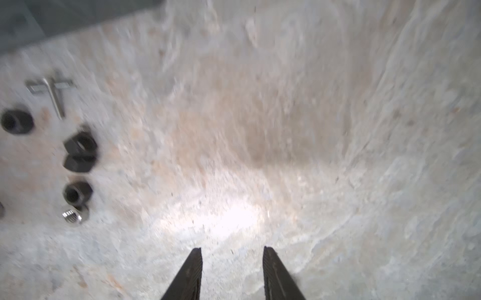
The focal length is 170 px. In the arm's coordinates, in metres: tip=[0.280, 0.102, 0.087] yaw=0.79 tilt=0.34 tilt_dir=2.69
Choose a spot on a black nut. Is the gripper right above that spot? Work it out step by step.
Black nut: at (77, 191)
Where the gripper would land: (239, 203)
Gap right in the picture ≈ -0.161 m
Gap up in the picture ≈ 0.012 m
Picture right, in the arm's axes = (cos(yaw), sin(yaw)) = (cos(0.79), sin(0.79)) = (0.704, 0.710)
Picture up, in the arm's axes = (-sin(yaw), cos(yaw)) = (-0.710, 0.704)
Move = gap right × picture right + gap up × picture up = -0.161 × (0.704, 0.710) + 0.012 × (-0.710, 0.704) = (-0.122, -0.106) m
New position = tip + move = (0.280, 0.102) + (-0.122, -0.106) = (0.158, -0.004) m
Length of the move = √((-0.122)² + (-0.106)²) = 0.162 m
Lined up (within 0.02 m)? 0.162 ≥ 0.02, so no
